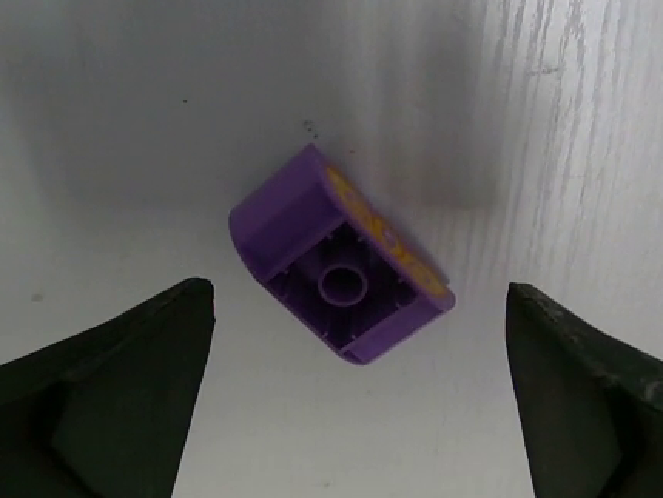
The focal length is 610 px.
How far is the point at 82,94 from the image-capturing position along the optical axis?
0.543ft

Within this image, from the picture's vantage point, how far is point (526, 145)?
0.529 ft

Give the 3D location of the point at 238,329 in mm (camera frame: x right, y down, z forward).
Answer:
(-30, 26, 201)

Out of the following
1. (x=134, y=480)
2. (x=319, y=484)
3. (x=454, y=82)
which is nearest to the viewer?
(x=134, y=480)

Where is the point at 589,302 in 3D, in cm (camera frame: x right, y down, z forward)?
(8.1, 1.7, 18.5)

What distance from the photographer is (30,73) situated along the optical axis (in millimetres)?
164

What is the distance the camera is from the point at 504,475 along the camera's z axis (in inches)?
8.90

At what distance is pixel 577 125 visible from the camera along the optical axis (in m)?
0.157

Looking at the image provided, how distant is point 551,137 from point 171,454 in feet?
0.396

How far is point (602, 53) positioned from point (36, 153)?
0.157 meters

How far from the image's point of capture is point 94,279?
0.196m

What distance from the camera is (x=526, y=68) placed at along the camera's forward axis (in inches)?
5.93

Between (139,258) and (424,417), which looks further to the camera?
(424,417)

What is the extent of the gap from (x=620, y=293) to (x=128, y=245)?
152 millimetres

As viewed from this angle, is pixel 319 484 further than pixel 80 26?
Yes

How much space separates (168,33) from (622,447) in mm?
138

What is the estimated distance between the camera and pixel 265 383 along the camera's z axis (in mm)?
212

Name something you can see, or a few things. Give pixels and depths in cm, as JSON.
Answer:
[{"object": "purple lego", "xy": [339, 275], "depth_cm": 16.7}]
